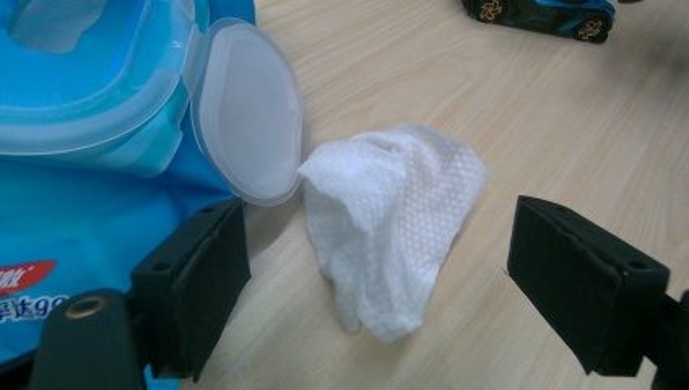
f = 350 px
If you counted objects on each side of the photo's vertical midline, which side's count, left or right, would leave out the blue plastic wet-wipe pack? right
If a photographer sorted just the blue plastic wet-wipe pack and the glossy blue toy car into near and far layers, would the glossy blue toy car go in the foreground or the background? the background
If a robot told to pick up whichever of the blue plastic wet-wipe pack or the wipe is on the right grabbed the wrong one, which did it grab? the blue plastic wet-wipe pack
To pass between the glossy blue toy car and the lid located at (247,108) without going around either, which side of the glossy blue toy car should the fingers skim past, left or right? left
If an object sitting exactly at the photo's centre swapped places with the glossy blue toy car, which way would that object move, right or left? right
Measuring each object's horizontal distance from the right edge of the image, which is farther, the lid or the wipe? the lid
